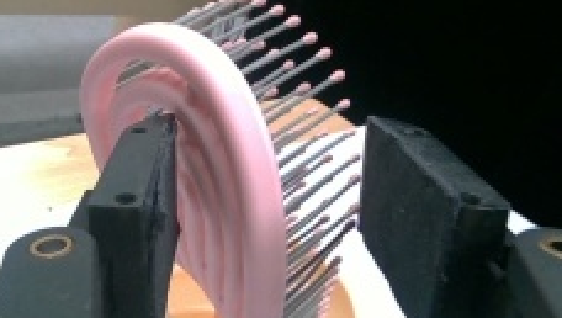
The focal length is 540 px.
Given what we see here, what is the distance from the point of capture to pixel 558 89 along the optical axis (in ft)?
3.72

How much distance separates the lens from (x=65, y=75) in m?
1.85

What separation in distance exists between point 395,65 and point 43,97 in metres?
1.12

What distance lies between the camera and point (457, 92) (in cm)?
127.5

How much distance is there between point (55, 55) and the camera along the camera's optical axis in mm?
1946

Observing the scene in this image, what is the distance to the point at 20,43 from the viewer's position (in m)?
1.93

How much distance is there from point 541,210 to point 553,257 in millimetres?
1247

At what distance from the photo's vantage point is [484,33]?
1.21 metres

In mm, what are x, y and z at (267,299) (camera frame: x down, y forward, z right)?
(31, 118, -3)

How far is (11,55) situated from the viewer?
184.5cm

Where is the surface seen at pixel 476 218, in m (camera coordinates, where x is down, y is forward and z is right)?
(0.009, 0.081, 0.028)

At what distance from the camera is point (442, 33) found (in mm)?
1269

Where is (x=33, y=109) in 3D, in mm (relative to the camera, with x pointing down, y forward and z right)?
(-158, 1628, -794)

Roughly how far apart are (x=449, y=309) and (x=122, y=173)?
56 millimetres

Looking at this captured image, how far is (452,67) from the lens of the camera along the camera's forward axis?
4.174 feet
